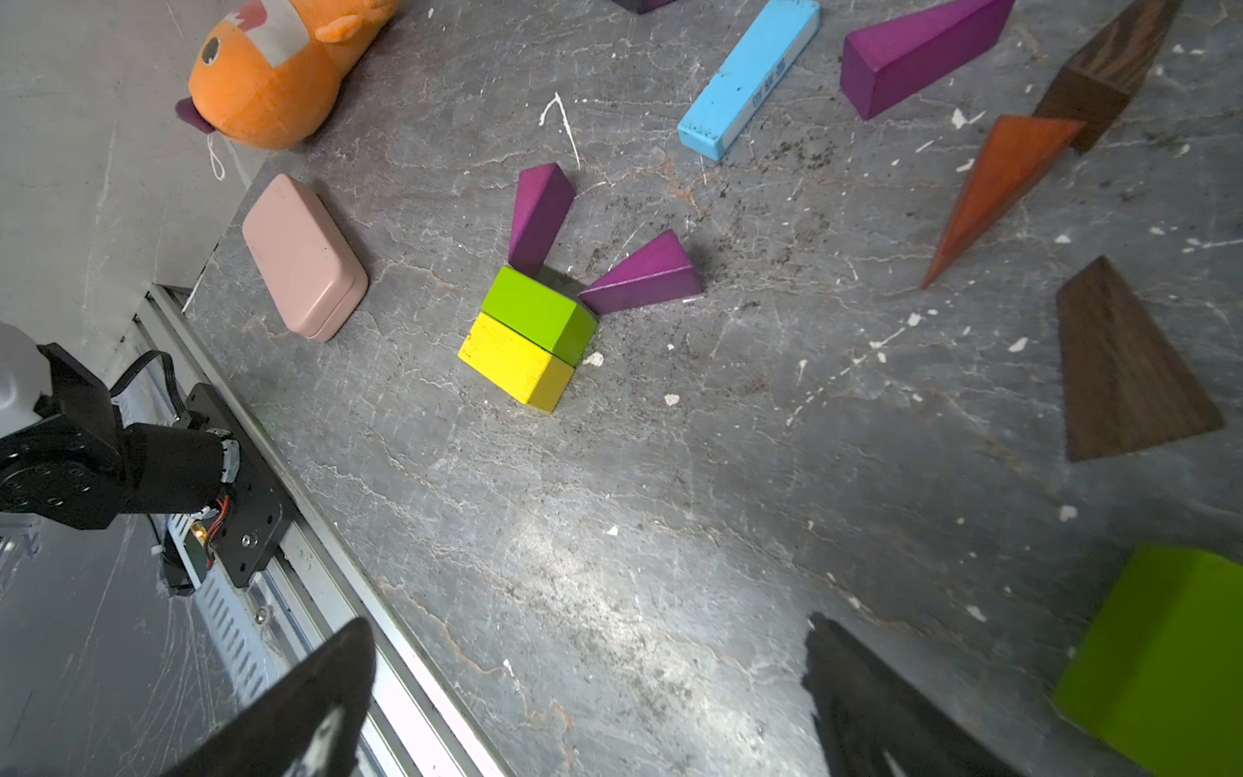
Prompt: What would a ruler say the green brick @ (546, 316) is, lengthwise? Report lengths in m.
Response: I'd put the green brick @ (546, 316) at 0.066 m.

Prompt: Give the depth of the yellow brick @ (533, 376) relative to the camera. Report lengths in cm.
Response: Close to 23.6 cm.

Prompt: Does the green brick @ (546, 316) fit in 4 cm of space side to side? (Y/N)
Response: Y

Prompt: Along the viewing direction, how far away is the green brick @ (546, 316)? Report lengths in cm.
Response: Close to 24.1 cm.

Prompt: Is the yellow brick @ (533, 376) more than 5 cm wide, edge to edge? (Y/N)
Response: N

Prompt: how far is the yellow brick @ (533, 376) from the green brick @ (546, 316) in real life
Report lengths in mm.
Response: About 32 mm.

